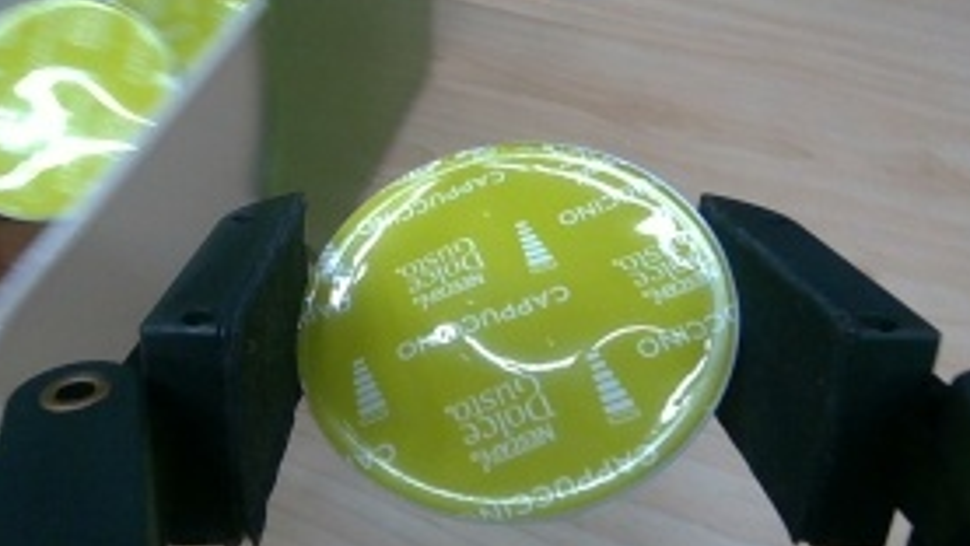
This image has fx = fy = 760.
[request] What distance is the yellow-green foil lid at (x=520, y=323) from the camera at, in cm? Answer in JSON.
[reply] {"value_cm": 7.8}
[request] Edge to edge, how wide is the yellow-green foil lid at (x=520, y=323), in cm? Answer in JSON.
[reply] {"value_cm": 4.6}
